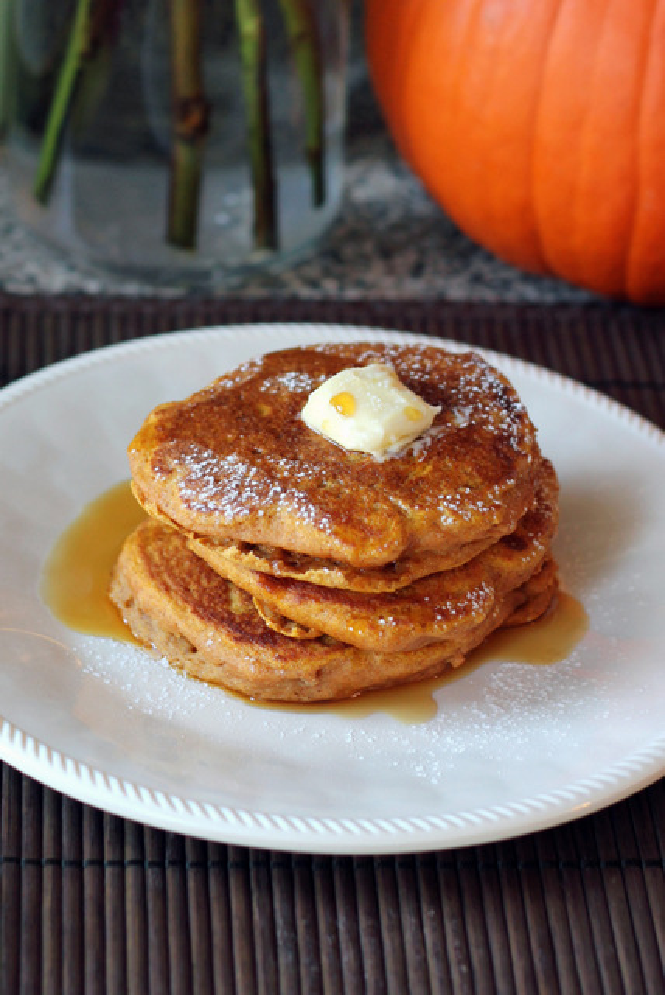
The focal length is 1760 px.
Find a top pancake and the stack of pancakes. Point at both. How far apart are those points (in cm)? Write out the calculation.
Top pancake: pixel (325, 482), depth ≈ 42.0 cm
Stack of pancakes: pixel (334, 529), depth ≈ 40.9 cm
Offset in the image plane ≈ 1.1 cm
Depth offset = 42.0 - 40.9 = 1.1 cm
Straight-line distance = √(offset in the image plane² + depth offset²) = √(1.1² + 1.1²) = 1.6 cm
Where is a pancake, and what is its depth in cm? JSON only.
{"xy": [257, 650], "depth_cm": 42.3}
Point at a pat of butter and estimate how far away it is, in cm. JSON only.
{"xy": [369, 411], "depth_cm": 42.7}
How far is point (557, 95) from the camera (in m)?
0.578
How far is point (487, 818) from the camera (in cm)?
38.7
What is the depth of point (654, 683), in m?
0.431
